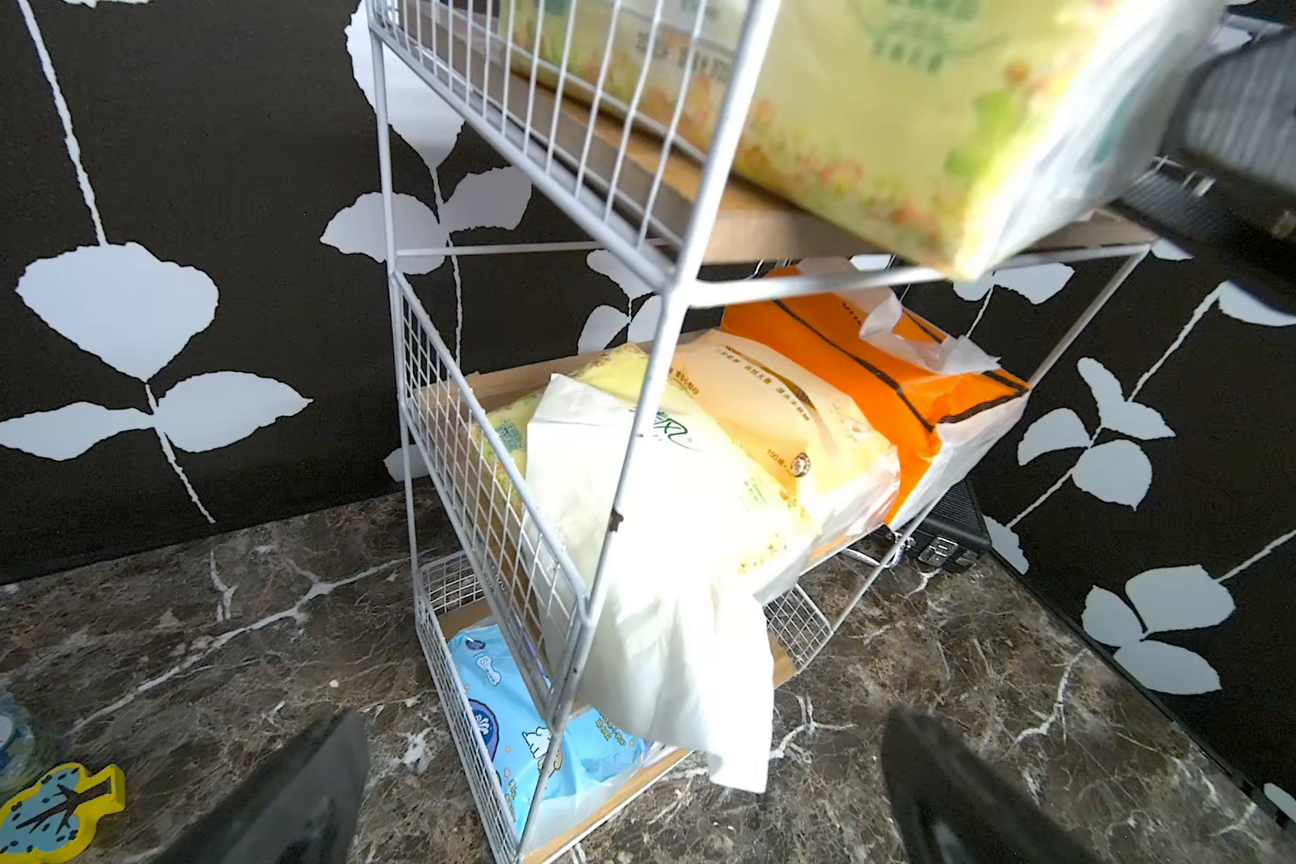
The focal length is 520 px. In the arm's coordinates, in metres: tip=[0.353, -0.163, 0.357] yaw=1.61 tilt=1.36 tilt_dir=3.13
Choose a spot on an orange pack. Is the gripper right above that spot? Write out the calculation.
Orange pack: at (866, 358)
Where the gripper would land: below the image
Offset right in the image ≈ 0.132 m
Offset up in the image ≈ 0.201 m
Image right, in the arm's axes = (cos(yaw), sin(yaw)) = (cos(1.61), sin(1.61)) = (-0.039, 0.999)
Image up, in the arm's axes = (-sin(yaw), cos(yaw)) = (-0.999, -0.039)
Move = offset right · image right + offset up · image up = 0.132 · (-0.039, 0.999) + 0.201 · (-0.999, -0.039) = (-0.206, 0.124) m
Target = tip + move = (0.353, -0.163) + (-0.206, 0.124) = (0.147, -0.039) m
Length of the move = √((-0.206)² + 0.124²) = 0.240 m
Lined up (within 0.02 m)? 0.240 ≥ 0.02, so no
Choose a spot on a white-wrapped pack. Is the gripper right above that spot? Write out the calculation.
White-wrapped pack: at (649, 637)
Where the gripper would land: below the image
Offset right in the image ≈ 0.014 m
Offset up in the image ≈ 0.043 m
Image right, in the arm's axes = (cos(yaw), sin(yaw)) = (cos(1.61), sin(1.61)) = (-0.039, 0.999)
Image up, in the arm's axes = (-sin(yaw), cos(yaw)) = (-0.999, -0.039)
Move = offset right · image right + offset up · image up = 0.014 · (-0.039, 0.999) + 0.043 · (-0.999, -0.039) = (-0.044, 0.012) m
Target = tip + move = (0.353, -0.163) + (-0.044, 0.012) = (0.309, -0.151) m
Length of the move = √((-0.044)² + 0.012²) = 0.046 m
Lined up (within 0.02 m)? 0.046 ≥ 0.02, so no
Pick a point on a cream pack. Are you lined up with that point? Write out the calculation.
Cream pack: at (786, 420)
Where the gripper would land: below the image
Offset right in the image ≈ 0.079 m
Offset up in the image ≈ 0.150 m
Image right, in the arm's axes = (cos(yaw), sin(yaw)) = (cos(1.61), sin(1.61)) = (-0.039, 0.999)
Image up, in the arm's axes = (-sin(yaw), cos(yaw)) = (-0.999, -0.039)
Move = offset right · image right + offset up · image up = 0.079 · (-0.039, 0.999) + 0.150 · (-0.999, -0.039) = (-0.153, 0.073) m
Target = tip + move = (0.353, -0.163) + (-0.153, 0.073) = (0.200, -0.090) m
Length of the move = √((-0.153)² + 0.073²) = 0.170 m
Lined up (within 0.02 m)? 0.170 ≥ 0.02, so no
